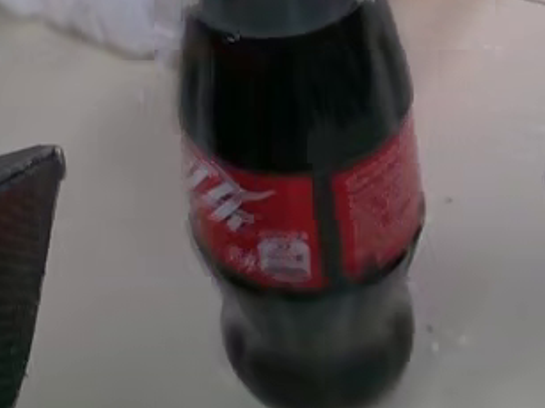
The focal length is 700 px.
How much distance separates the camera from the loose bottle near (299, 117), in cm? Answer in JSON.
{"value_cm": 13.2}
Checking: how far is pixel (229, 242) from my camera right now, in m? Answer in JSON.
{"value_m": 0.155}
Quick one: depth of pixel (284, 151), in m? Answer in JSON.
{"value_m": 0.135}
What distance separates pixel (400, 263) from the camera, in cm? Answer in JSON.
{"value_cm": 16.8}
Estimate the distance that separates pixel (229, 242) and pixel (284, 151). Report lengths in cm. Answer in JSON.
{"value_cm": 2.9}
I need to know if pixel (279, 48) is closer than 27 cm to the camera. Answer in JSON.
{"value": true}
